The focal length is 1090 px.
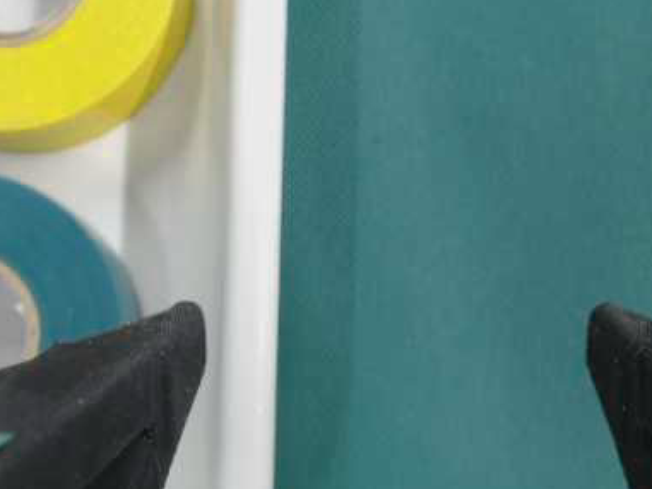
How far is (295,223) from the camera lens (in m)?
0.247

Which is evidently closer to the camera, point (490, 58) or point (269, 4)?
point (269, 4)

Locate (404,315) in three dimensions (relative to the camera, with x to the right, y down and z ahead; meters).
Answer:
(0.018, 0.016, 0.242)

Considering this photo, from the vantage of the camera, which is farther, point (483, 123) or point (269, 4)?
point (483, 123)

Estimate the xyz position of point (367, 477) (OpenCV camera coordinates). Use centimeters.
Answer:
(0.9, 5.1, 23.5)

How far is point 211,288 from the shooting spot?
0.246 metres

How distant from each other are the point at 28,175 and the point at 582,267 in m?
0.128

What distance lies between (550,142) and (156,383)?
134mm

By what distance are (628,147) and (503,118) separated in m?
0.029

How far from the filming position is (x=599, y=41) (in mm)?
253

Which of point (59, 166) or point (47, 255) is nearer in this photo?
point (47, 255)

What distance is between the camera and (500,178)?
0.812 feet

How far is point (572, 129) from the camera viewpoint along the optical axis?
0.249 meters

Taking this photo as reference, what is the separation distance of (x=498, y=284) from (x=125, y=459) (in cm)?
12.2

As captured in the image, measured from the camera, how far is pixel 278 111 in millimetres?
212

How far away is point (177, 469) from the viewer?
24.0 centimetres

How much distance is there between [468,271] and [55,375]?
0.437 feet

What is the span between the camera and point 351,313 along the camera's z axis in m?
0.242

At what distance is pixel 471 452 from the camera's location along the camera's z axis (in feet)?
0.772

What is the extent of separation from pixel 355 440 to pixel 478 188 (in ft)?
0.207

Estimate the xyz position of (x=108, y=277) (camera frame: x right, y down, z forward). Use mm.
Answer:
(-45, 7, 227)
